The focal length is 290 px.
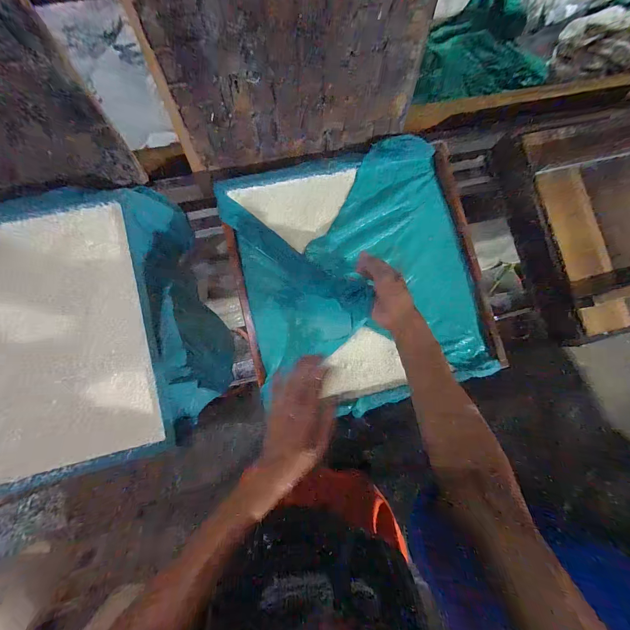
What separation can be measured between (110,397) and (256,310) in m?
0.316

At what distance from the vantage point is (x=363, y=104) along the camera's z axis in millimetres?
578

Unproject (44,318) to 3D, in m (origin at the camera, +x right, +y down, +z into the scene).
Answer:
(-0.522, 0.006, 0.569)

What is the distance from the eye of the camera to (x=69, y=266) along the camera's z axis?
56.3cm

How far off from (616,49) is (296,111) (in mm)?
1428

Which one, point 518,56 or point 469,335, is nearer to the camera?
point 469,335

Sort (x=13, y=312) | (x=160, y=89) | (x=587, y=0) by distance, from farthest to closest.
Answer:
(x=587, y=0)
(x=13, y=312)
(x=160, y=89)

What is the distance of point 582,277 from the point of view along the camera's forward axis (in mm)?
660

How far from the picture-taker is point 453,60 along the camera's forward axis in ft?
4.309

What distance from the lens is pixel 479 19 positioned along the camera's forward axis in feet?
4.358

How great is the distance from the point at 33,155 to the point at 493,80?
1677mm

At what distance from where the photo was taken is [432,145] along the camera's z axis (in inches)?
26.09

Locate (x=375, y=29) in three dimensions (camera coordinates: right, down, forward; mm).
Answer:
(100, -471, 487)

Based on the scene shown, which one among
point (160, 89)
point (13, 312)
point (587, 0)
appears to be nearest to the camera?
point (160, 89)

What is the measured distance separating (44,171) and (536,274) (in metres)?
1.032

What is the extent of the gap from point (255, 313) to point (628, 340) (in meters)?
0.704

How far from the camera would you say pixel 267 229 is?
60.9 cm

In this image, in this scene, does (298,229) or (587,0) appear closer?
(298,229)

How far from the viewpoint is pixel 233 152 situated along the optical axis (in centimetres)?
59.5

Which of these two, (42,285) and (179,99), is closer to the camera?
(179,99)

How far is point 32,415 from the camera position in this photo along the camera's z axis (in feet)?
1.826

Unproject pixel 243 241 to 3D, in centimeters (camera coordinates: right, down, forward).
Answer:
(-14.4, -14.9, 59.6)

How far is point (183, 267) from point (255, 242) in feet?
0.640
